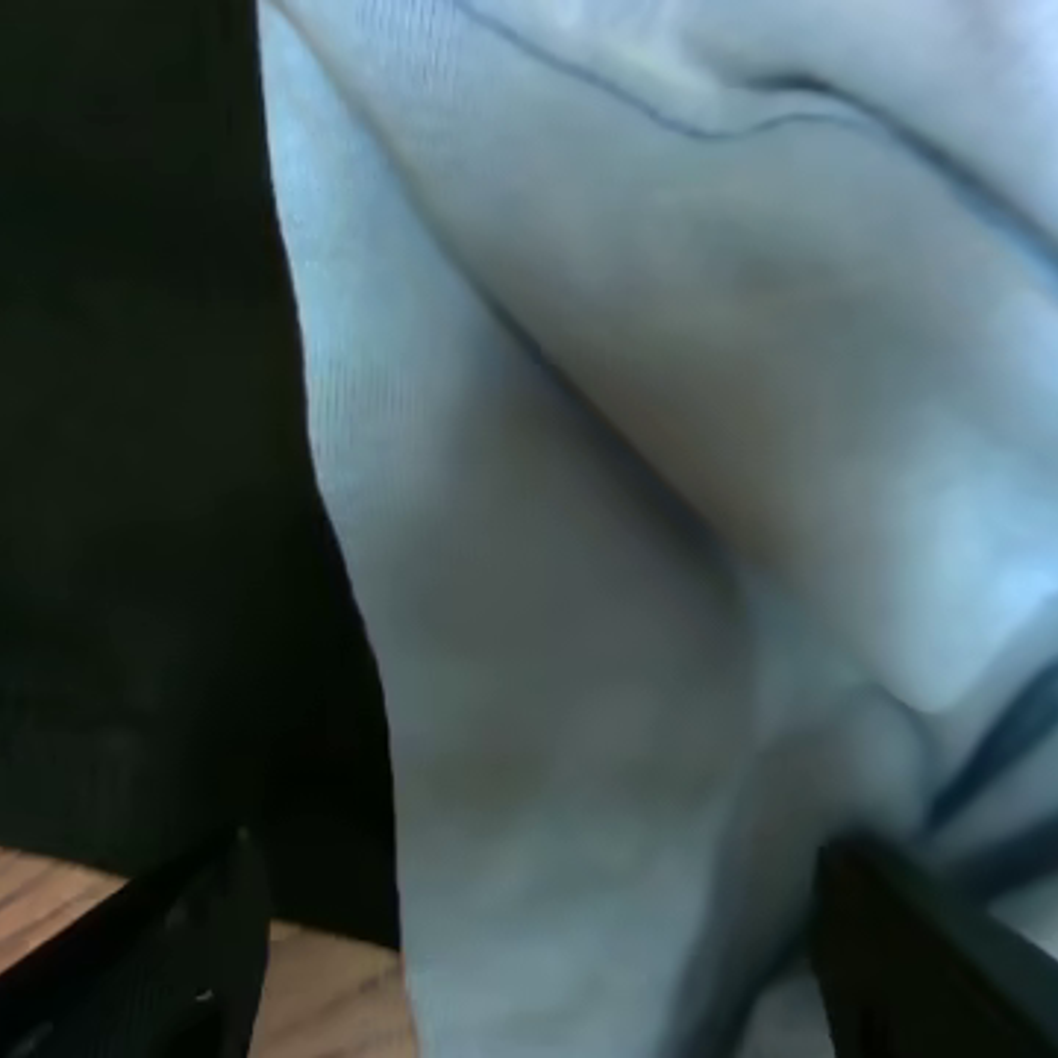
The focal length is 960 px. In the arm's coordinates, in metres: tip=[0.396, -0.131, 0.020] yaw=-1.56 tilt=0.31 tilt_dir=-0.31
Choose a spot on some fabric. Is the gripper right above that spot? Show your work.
Fabric: at (894, 336)
Spot straight below the gripper: (523, 807)
Offset right in the image ≈ 0.037 m
Offset up in the image ≈ 0.054 m
Image right, in the arm's axes = (cos(yaw), sin(yaw)) = (cos(-1.56), sin(-1.56)) = (0.011, -1.000)
Image up, in the arm's axes = (-sin(yaw), cos(yaw)) = (1.000, 0.011)
Move = offset right × image right + offset up × image up = 0.037 × (0.011, -1.000) + 0.054 × (1.000, 0.011) = (0.054, -0.036) m
New position = tip + move = (0.396, -0.131) + (0.054, -0.036) = (0.450, -0.167) m
Distance to move = √(0.054² + (-0.036)²) = 0.065 m
Lined up (within 0.02 m)? 0.065 ≥ 0.02, so no
